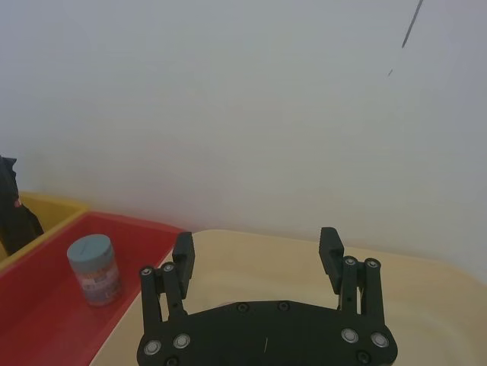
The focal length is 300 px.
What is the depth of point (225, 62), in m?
0.338
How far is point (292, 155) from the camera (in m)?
0.364
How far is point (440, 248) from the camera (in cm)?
36.2
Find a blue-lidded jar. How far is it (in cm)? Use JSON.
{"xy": [90, 255], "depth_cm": 34.7}
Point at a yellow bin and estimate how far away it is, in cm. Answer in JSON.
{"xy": [55, 213], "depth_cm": 48.1}
